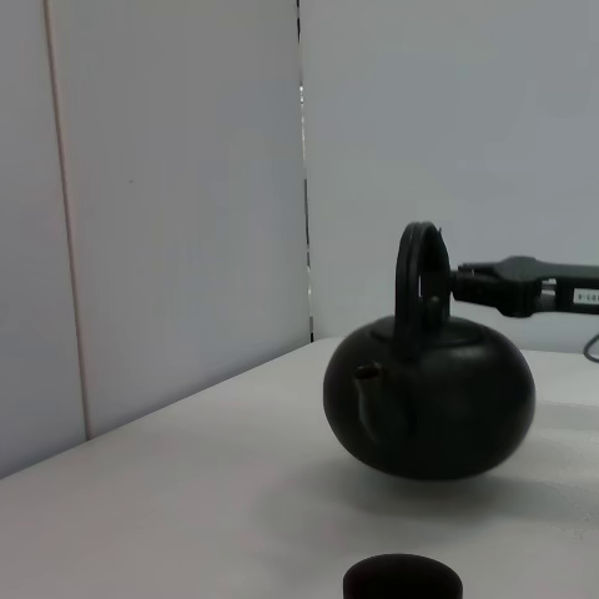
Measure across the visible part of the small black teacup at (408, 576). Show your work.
Actual size ≈ 4.9 cm
Edges: (343, 576), (458, 576)
Size in pixels = 458 - 343 = 115 px
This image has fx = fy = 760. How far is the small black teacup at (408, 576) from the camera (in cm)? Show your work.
Depth = focal length × actual size / size in pixels = 760 × 4.9 / 115 = 32.4 cm
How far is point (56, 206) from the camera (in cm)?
59.2
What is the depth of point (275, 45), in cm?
86.9
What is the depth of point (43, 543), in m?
0.449
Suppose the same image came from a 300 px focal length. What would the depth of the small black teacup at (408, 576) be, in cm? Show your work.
Depth = focal length × actual size / size in pixels = 300 × 4.9 / 115 = 12.8 cm
